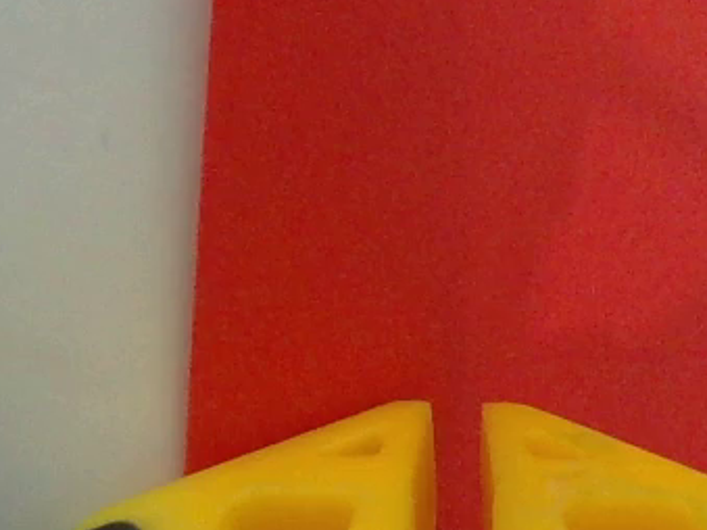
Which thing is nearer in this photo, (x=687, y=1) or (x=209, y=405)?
(x=209, y=405)

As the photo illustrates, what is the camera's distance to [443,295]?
9.1cm

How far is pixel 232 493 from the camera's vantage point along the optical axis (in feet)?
0.242

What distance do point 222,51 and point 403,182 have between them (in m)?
0.023

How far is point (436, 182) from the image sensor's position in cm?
8.6

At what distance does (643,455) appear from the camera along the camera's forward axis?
0.076m

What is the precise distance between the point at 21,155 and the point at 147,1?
0.051 ft

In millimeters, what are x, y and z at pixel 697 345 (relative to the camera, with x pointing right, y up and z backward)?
(52, -12, -120)

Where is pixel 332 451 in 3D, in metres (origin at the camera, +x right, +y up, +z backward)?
(-0.002, -0.017, -0.080)

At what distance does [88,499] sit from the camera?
0.249ft

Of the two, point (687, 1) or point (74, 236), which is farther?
point (687, 1)

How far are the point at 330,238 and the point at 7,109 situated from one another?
0.101 ft

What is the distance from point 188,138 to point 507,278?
0.042 m

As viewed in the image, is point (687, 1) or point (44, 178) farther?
point (687, 1)

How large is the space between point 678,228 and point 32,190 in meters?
0.083

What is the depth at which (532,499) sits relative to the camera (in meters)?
0.069

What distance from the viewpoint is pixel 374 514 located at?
0.069m

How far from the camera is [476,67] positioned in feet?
0.278

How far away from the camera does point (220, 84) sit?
0.233 feet

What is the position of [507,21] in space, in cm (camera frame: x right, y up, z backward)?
(1.7, 2.6, -8.5)

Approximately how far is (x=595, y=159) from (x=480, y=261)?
0.021 meters
